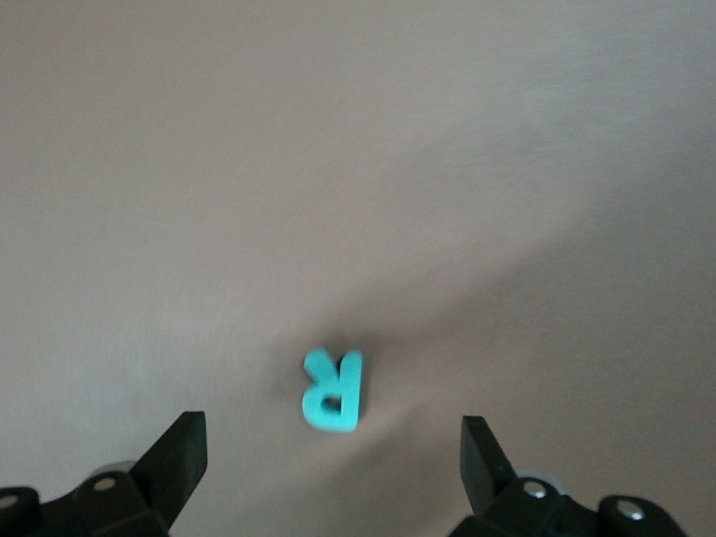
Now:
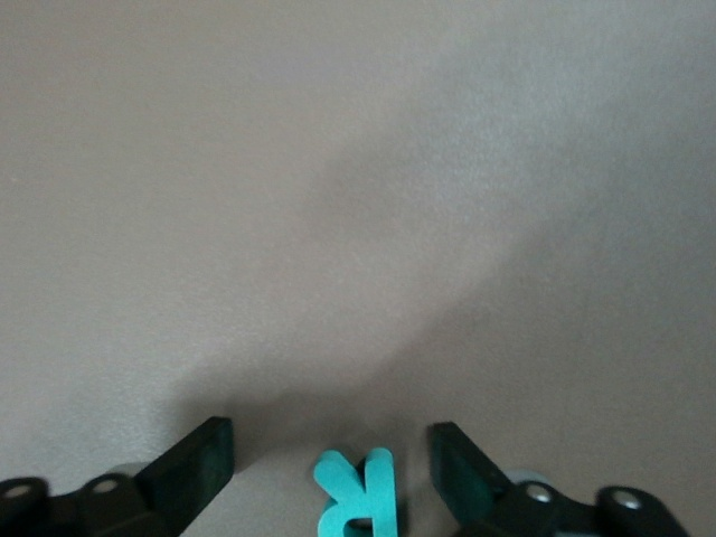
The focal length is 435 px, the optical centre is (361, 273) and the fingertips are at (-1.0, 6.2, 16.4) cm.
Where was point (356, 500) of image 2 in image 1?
[331, 385]
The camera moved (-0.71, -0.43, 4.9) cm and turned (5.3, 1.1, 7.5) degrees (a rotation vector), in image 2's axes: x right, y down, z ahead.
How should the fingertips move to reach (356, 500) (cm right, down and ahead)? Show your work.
In image 1: (331, 385)
Lens distortion: small
With the camera's turn undone = (331, 385) rotated by (-5.3, -1.1, -7.5) degrees = (340, 433)
Disparity in y = 433 - 500 = -67 px
Pixels from centre = 433 - 273 = 160 px
Depth = (focal length · move down - pixels from centre · move ahead) / disparity = (435 · (-0.43) - 160 · 4.9) / (-67) = (-187.05 - 784) / (-67) = -971.05 / (-67) = 14.5 cm
Right of the camera = (x - centre x) · depth / focal length = (356 - 361) · 14.5 / 435 = -0.2 cm
Down from the camera = (y - centre y) · depth / focal length = (500 - 273) · 14.5 / 435 = 7.6 cm
From the fingertips = (right, down, depth) - fingertips = (-0.2, 7.6, 14.5) - (-1.0, 6.2, 16.4) = (0.8, 1.4, -1.9) cm
Would the fingertips close on that exact spot? maybe
